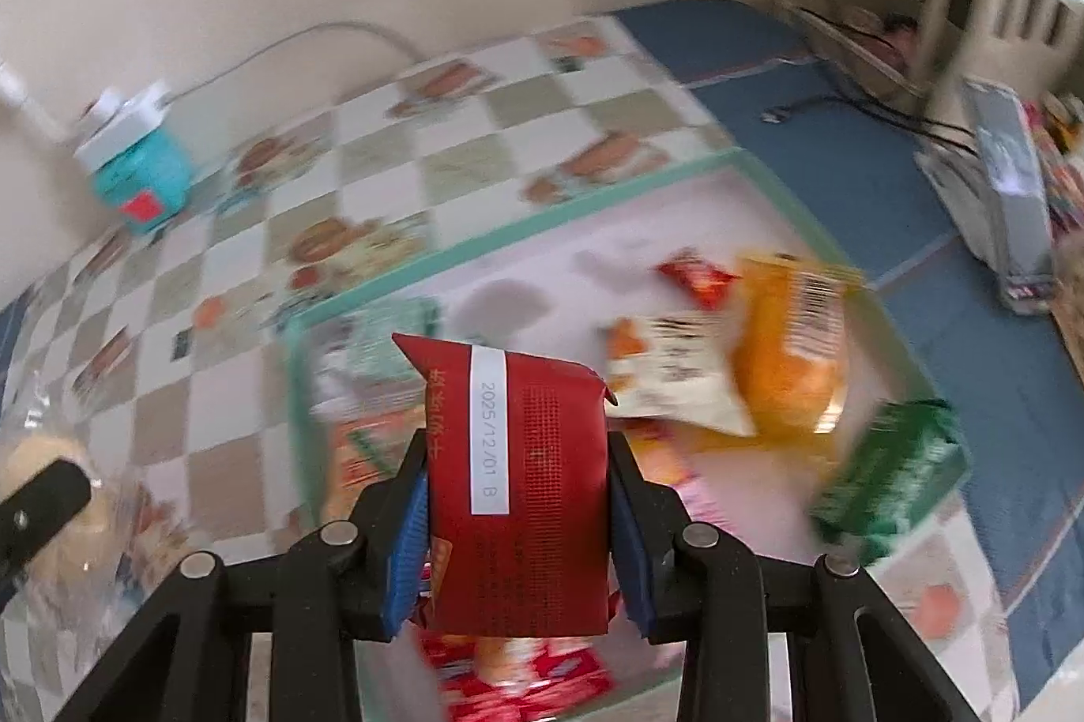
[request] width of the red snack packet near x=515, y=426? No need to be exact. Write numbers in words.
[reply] four centimetres
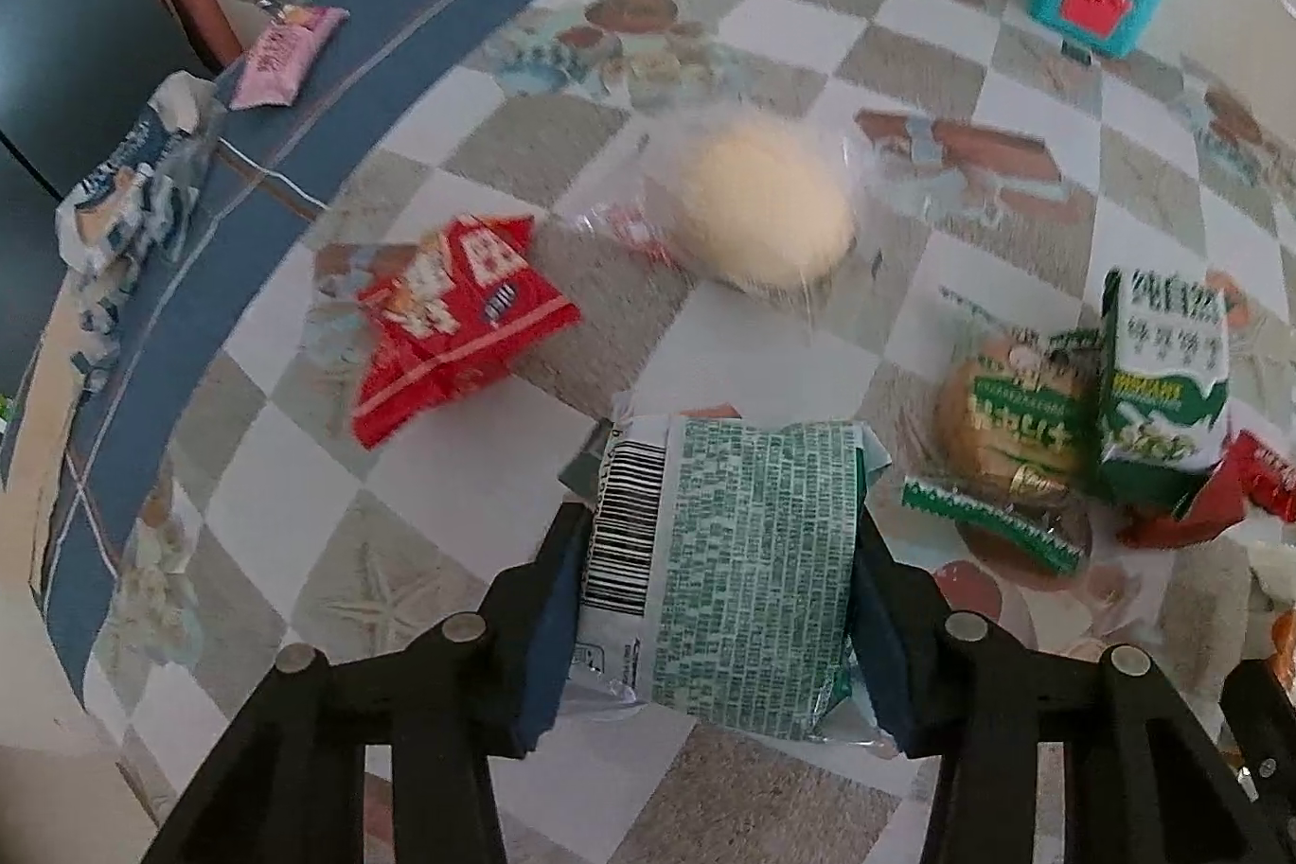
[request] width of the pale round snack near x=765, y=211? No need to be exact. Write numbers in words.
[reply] six centimetres
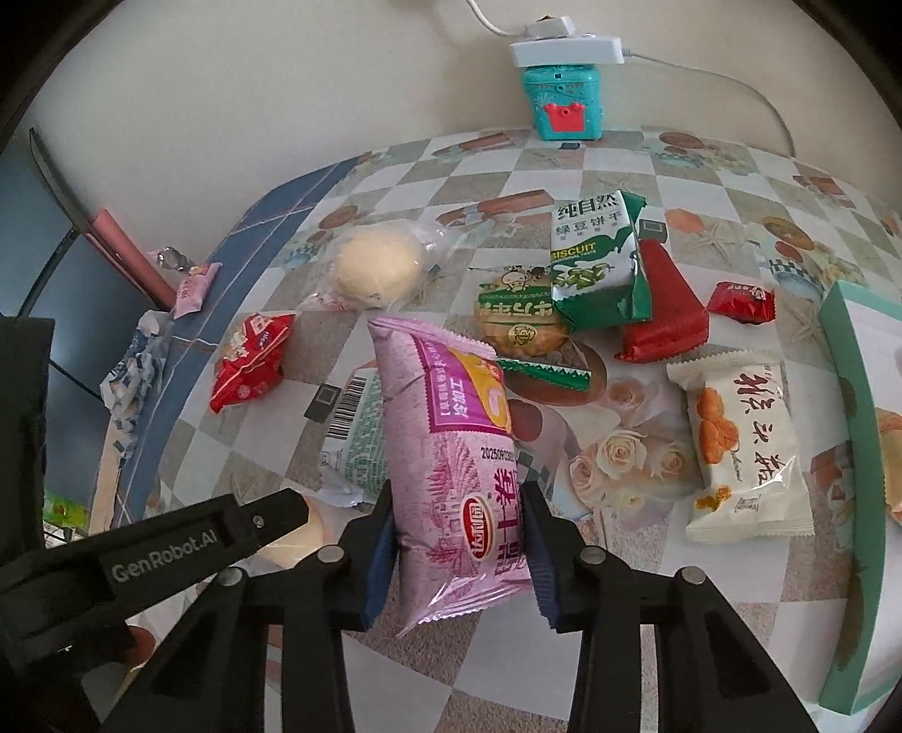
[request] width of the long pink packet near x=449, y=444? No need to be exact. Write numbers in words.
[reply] four centimetres
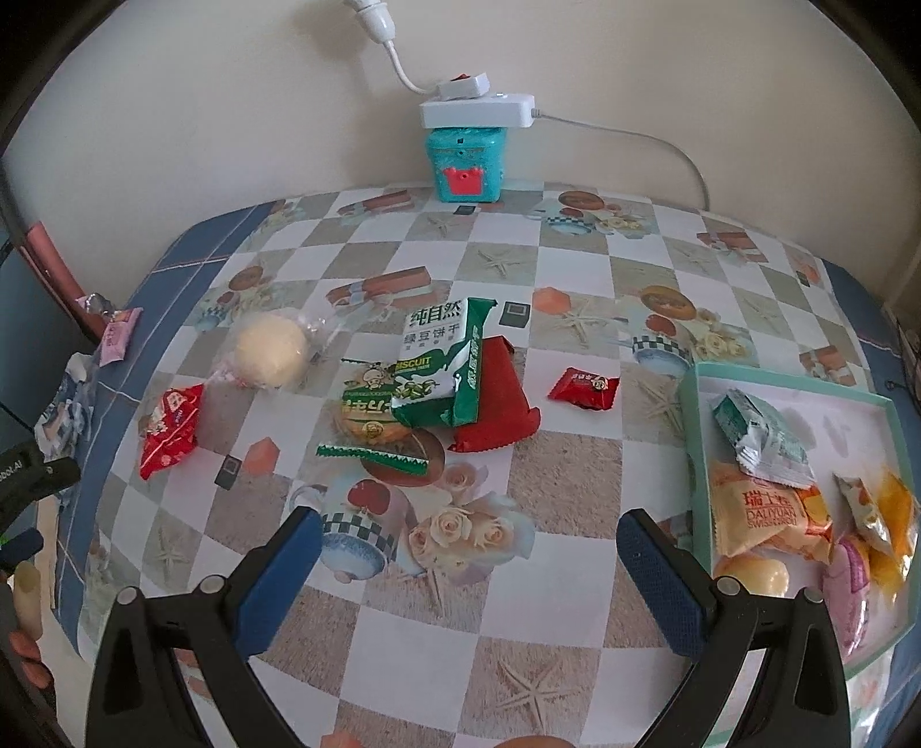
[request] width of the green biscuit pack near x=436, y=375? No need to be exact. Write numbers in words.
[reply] five centimetres
